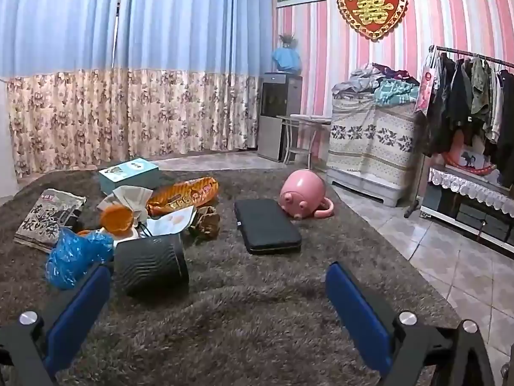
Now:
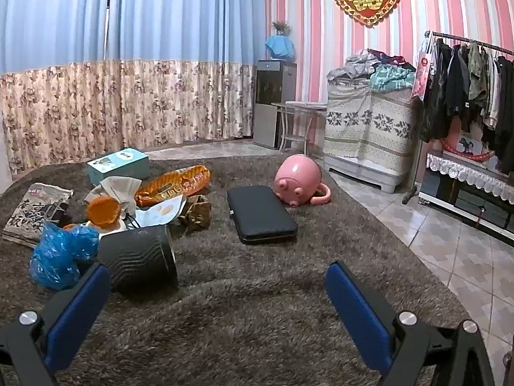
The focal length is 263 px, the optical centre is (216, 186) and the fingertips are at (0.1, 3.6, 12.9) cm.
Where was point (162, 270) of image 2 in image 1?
[175, 277]
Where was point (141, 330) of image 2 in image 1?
[156, 332]
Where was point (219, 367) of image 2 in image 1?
[228, 366]
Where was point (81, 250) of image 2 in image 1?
[96, 256]
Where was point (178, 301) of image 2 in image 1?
[190, 306]
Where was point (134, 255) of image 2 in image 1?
[149, 262]
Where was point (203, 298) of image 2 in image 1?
[214, 302]
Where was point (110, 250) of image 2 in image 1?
[126, 256]
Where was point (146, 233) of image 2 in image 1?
[160, 241]
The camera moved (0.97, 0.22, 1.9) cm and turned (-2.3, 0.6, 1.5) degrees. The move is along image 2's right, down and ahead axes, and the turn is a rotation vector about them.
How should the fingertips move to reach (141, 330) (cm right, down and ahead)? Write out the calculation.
Same point in image 1: (156, 332)
Lens distortion: too large to triangulate
Depth by eye ≈ 18.9 cm
Right of the camera ≈ -6.2 cm
Down from the camera ≈ 12.0 cm
Offset = (right, down, depth) - fingertips = (-6.2, 12.0, 18.9) - (0.1, 3.6, 12.9) = (-6.3, 8.4, 6.0) cm
Would closing now pinch that exact spot? no
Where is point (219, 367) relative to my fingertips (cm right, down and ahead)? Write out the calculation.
Same point in image 1: (228, 366)
Lens distortion: too large to triangulate
Depth by eye ≈ 17.0 cm
Right of the camera ≈ 0.2 cm
Down from the camera ≈ 14.1 cm
Offset = (right, down, depth) - fingertips = (0.2, 14.1, 17.0) - (0.1, 3.6, 12.9) = (0.1, 10.5, 4.1) cm
Would closing now pinch that exact spot? no
